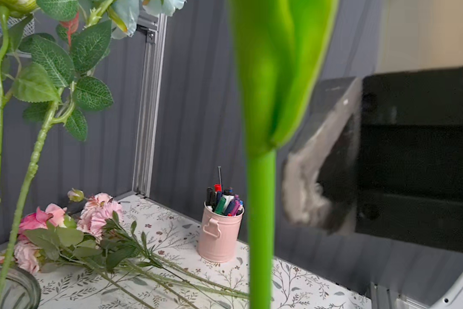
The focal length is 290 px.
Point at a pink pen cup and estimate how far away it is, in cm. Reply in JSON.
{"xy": [218, 227], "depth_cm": 63.4}
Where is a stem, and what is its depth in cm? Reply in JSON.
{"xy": [2, 10], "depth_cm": 25.5}
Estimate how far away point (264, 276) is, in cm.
6.7
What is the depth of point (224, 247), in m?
0.66
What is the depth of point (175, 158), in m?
0.86
